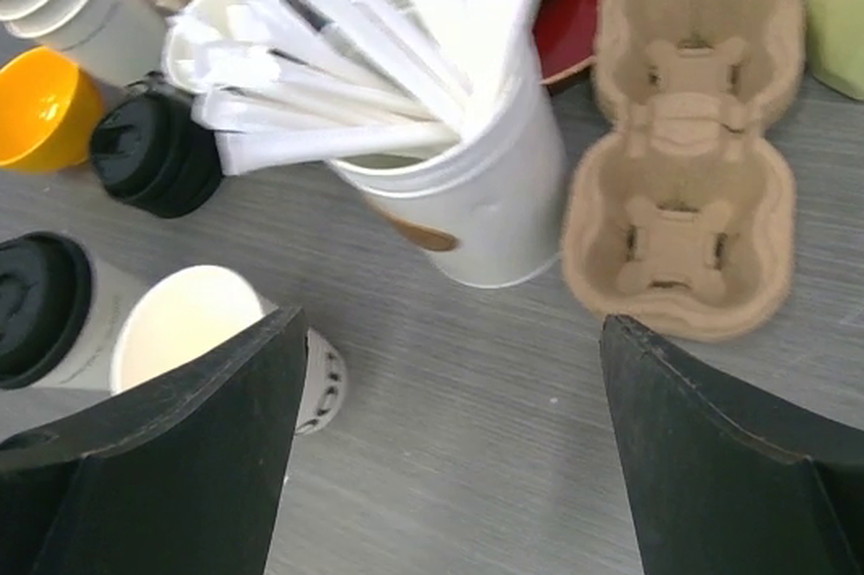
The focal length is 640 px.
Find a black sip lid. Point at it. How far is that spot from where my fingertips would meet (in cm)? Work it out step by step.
Where the fingertips would meet: pixel (451, 328), depth ~ 14.9 cm
Black sip lid: pixel (153, 156), depth ~ 44.4 cm
Ahead = object depth - fingertip depth = 44.4 - 14.9 = 29.5 cm
Right of the fingertips ~ -21.5 cm
Down from the fingertips ~ -8.5 cm
Straight-line distance = sqrt(ahead**2 + right**2 + down**2) = sqrt(29.5**2 + (-21.5)**2 + (-8.5)**2) = 37.5 cm
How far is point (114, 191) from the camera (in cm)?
45.6
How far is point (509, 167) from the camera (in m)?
0.283
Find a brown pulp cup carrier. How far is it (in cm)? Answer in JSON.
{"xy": [681, 203], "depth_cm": 34.7}
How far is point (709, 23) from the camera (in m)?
0.368
